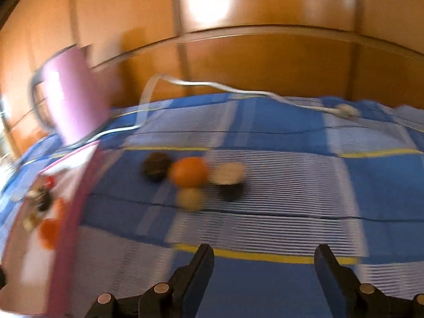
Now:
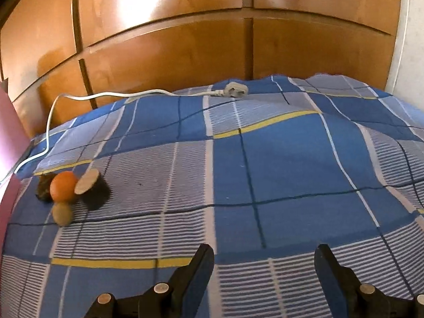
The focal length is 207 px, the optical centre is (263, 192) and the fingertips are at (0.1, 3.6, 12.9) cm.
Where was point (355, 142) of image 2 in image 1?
out of view
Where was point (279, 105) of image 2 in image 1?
[389, 138]
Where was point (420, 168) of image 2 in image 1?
out of view
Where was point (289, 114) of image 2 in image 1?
[400, 149]
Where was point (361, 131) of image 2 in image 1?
out of view
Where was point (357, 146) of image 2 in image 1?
out of view
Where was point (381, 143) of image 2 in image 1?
out of view
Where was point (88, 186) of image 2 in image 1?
[234, 179]
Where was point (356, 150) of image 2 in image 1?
out of view
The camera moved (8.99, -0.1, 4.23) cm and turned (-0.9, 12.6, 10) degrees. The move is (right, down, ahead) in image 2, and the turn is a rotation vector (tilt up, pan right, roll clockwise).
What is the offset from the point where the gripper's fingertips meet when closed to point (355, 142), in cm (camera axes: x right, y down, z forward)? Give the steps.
Match in image 1: out of view, so can't triangulate
Estimated depth ≈ 19.9 cm
Right of the camera ≈ 9.7 cm
Down from the camera ≈ -5.3 cm
From the fingertips = (right, down, depth) − fingertips = (9.7, -5.3, 19.9) − (0.1, 3.6, 12.9) = (9.6, -8.9, 7.0) cm
Between the fingers? no
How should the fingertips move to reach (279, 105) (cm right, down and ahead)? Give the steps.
Match in image 1: (389, 138)
Lens distortion: too large to triangulate
Estimated depth ≈ 23.2 cm
Right of the camera ≈ 1.8 cm
Down from the camera ≈ -10.5 cm
From the fingertips = (right, down, depth) − fingertips = (1.8, -10.5, 23.2) − (0.1, 3.6, 12.9) = (1.7, -14.1, 10.3) cm
Between the fingers? no
